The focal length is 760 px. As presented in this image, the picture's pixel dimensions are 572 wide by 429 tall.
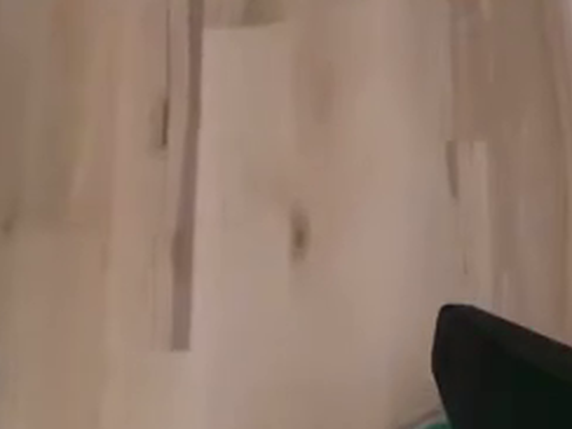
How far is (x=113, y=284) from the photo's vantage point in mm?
372

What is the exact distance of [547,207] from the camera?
360mm

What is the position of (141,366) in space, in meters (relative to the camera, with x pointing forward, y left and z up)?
(0.361, 0.070, -0.074)

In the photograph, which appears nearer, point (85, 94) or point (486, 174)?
point (486, 174)

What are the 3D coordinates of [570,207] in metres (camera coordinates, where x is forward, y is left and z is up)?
(0.359, -0.121, 0.003)

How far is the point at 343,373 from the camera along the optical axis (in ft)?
1.153

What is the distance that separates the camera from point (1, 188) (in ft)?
1.281

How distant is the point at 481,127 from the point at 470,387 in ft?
0.927

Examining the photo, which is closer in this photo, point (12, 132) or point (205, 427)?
point (205, 427)

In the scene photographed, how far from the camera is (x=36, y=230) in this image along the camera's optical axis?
1.256 ft

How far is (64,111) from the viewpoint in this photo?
397 mm

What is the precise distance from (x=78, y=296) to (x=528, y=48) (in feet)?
0.803

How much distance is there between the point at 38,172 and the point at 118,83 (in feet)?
0.210

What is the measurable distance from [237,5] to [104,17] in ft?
0.243

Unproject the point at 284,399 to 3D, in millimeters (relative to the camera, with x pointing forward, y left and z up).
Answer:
(351, 2, -84)

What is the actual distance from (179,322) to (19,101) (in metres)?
0.153

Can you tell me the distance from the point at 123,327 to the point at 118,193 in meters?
0.069

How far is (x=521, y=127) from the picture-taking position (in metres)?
0.369

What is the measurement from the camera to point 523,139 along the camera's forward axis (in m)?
0.368

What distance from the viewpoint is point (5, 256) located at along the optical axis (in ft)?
1.252

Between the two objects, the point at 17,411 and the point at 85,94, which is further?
the point at 85,94
